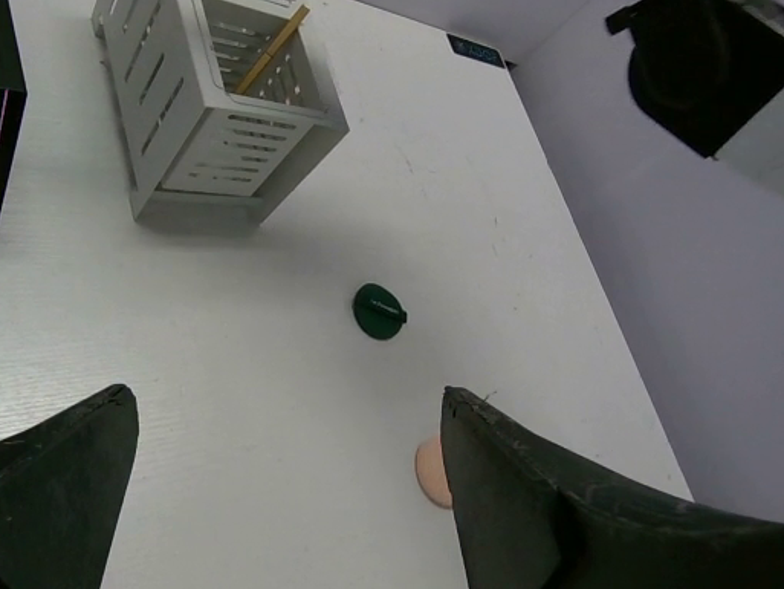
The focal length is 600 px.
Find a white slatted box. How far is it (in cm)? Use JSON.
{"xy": [185, 26], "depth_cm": 35.1}
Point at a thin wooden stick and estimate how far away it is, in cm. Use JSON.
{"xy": [297, 19], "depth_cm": 40.1}
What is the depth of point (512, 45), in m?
0.86
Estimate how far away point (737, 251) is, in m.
0.69
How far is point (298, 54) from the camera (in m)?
0.41
